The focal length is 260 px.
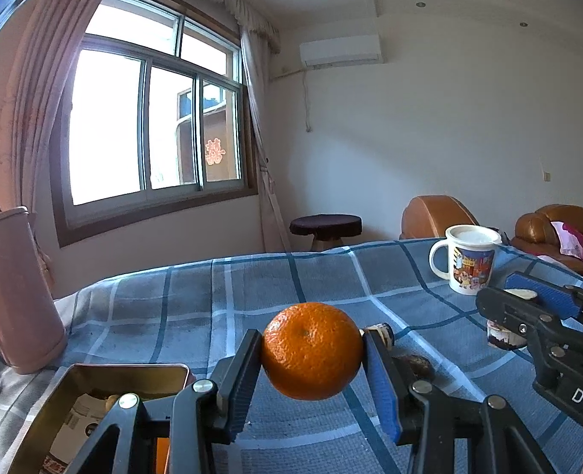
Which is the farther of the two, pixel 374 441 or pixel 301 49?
pixel 301 49

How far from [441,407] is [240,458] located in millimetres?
158

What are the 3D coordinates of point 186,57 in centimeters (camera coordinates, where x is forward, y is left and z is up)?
(156.0, 82.4, 140.6)

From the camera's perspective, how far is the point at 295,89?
243.5 cm

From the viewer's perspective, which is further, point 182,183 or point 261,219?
point 261,219

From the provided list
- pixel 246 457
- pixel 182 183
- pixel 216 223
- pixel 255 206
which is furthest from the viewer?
pixel 255 206

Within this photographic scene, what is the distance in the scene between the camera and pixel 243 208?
7.430 ft

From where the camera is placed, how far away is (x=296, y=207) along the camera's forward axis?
8.917 feet

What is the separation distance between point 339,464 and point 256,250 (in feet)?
7.728

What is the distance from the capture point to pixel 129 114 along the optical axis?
119.3 cm

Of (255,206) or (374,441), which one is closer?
(374,441)

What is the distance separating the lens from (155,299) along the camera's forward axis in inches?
14.16

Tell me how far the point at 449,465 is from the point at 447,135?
2.659 meters

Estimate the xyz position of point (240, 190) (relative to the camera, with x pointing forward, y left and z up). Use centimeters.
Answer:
(222.9, 43.8, 40.8)

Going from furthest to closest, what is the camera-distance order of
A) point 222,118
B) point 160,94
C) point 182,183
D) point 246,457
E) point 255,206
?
point 255,206
point 222,118
point 182,183
point 160,94
point 246,457

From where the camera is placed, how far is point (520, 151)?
175.1 cm

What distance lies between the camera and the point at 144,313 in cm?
33.9

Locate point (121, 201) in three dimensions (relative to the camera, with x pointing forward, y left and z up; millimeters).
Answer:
(1170, 896, 211)

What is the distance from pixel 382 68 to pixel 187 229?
228.0cm

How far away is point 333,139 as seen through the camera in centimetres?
244.0

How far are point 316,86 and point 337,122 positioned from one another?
0.462m

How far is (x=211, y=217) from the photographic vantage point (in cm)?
184.8

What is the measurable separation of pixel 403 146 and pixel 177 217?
202.0cm
